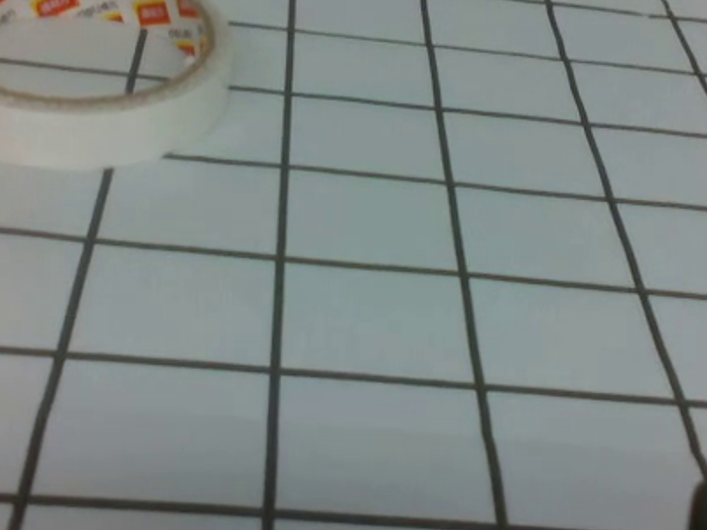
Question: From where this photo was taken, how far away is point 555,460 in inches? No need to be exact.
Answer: 10 inches

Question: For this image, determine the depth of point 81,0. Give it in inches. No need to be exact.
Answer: 14 inches

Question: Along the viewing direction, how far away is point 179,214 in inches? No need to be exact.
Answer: 11 inches

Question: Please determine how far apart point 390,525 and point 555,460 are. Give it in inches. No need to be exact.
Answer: 2 inches

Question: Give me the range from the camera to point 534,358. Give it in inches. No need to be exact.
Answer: 10 inches

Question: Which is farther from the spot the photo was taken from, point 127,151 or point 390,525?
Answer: point 127,151

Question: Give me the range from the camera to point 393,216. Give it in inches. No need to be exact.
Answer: 12 inches

